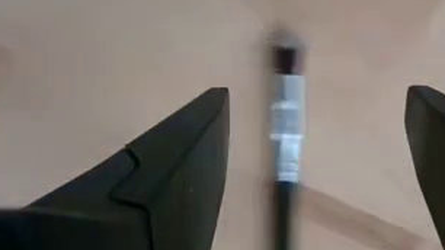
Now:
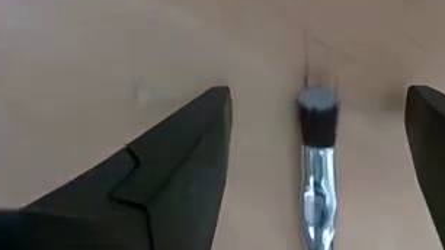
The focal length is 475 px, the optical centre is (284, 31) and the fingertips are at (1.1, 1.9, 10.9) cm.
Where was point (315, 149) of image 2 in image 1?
[287, 76]
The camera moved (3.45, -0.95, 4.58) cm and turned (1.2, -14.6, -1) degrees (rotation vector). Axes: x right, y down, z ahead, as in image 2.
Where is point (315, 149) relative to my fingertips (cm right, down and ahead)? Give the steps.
Same point in image 1: (287, 76)
Lens distortion: small
Corrected for the turn = (287, 76) rotated by (-1.2, 14.6, 1) degrees = (410, 89)
Parallax in x = 410 - 315 = 95 px
Pixels from centre = 410 - 284 = 126 px
Depth = (focal length * move right - pixels from centre * move ahead) / parallax = (475 * 3.45 - 126 * 4.58) / 95 = (1638.75 - 577.08) / 95 = 1061.67 / 95 = 11.2 cm
Right of the camera = (x - centre x) * depth / focal length = (315 - 284) * 11.2 / 475 = 0.7 cm
Down from the camera = (y - centre y) * depth / focal length = (149 - 31) * 11.2 / 475 = 2.8 cm
From the fingertips = (right, down, depth) - fingertips = (0.7, 2.8, 11.2) - (1.1, 1.9, 10.9) = (-0.4, 0.9, 0.3) cm
Between the fingers? yes
